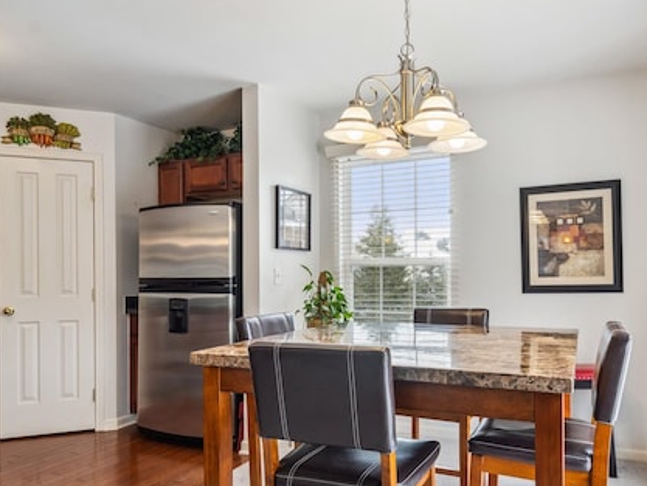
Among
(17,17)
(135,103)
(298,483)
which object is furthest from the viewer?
(135,103)

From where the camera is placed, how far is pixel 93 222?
4265 mm

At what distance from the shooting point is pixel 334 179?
4.23m

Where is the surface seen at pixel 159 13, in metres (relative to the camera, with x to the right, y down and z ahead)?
(-0.79, -1.11, 2.73)

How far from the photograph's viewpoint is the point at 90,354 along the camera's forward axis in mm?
4188

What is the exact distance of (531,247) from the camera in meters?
3.47

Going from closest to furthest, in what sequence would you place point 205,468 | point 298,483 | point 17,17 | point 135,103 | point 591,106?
point 298,483 → point 205,468 → point 17,17 → point 591,106 → point 135,103

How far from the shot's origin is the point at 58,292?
164 inches

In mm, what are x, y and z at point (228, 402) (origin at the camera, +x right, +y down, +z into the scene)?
(-319, 546, 1808)

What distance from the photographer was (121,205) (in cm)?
441

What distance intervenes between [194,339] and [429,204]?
1928 mm

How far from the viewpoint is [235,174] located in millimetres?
4111

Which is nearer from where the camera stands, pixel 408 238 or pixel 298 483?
pixel 298 483

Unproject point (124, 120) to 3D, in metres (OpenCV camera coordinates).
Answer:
(-1.57, -0.97, 4.47)

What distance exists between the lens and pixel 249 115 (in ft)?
12.2

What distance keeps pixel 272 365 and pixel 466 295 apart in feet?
8.19

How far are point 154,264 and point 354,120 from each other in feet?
7.93

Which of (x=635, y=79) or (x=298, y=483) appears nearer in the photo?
(x=298, y=483)

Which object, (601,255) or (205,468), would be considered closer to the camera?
(205,468)

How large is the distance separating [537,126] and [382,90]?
109cm

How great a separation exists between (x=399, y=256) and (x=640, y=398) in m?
1.85

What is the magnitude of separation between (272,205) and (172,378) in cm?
142

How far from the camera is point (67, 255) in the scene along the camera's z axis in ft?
13.8
